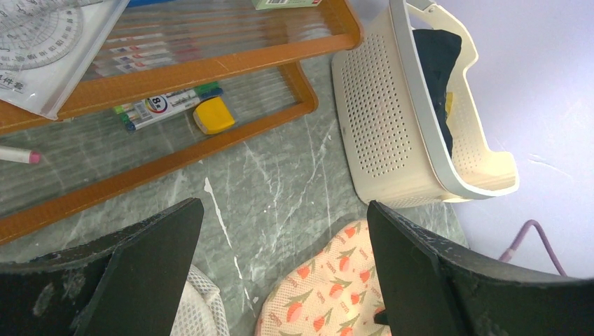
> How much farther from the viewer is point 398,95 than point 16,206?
0.189 m.
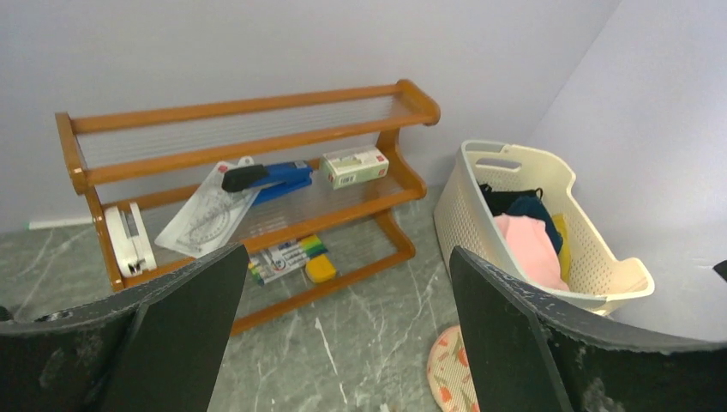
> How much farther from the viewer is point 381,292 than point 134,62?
0.192 m.
